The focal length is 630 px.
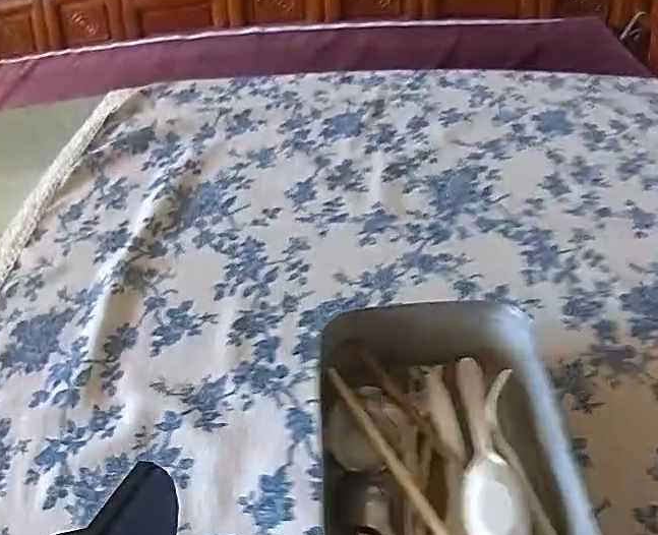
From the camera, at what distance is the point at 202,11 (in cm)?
137.3

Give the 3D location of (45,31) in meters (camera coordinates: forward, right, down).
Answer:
(1.411, -0.747, -0.599)

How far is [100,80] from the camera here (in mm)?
1191

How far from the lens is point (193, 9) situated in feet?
4.506

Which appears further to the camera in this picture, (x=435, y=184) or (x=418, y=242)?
(x=435, y=184)

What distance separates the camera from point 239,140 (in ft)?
2.173

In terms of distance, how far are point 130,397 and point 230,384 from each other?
0.069 m

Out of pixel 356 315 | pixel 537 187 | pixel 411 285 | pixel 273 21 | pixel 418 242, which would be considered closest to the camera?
pixel 356 315

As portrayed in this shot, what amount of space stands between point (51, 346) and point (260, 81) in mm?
472

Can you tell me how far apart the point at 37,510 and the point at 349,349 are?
0.220 metres

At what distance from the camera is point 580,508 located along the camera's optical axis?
25.8 cm

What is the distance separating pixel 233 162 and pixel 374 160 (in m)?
0.143

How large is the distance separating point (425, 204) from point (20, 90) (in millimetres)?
1078

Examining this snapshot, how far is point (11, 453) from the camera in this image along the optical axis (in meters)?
0.366

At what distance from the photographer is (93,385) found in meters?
0.405

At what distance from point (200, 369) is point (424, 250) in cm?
19.9

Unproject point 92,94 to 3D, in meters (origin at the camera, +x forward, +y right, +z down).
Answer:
(1.139, -0.474, -0.337)

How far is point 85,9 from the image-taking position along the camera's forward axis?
1.383 m

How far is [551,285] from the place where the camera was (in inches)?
17.71

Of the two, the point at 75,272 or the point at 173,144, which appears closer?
the point at 75,272

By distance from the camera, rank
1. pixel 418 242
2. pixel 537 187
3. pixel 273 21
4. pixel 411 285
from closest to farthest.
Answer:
pixel 411 285 < pixel 418 242 < pixel 537 187 < pixel 273 21

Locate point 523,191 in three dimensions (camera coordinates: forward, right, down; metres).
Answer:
(0.549, 0.176, -0.070)

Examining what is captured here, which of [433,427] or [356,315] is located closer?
[433,427]
